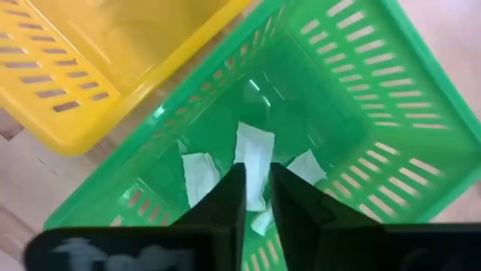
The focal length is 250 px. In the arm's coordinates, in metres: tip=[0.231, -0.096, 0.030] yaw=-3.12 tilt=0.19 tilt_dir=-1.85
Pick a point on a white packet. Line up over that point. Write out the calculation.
White packet: at (253, 162)
Where the gripper would land: (253, 154)
Error right in the picture ≈ 0.000 m
Error up in the picture ≈ -0.005 m
Picture right, in the arm's axes = (cos(yaw), sin(yaw)) = (cos(-3.12), sin(-3.12)) = (-1.000, -0.022)
Picture up, in the arm's axes = (-sin(yaw), cos(yaw)) = (0.022, -1.000)
Move = error right × picture right + error up × picture up = 0.000 × (-1.000, -0.022) + (-0.005) × (0.022, -1.000) = (0.000, 0.005) m
Goal = tip + move = (0.231, -0.096) + (0.000, 0.005) = (0.231, -0.091) m
Distance to move = √(0.000² + 0.005²) = 0.005 m
Already lined up (within 0.02 m)? 0.005 < 0.02, so yes
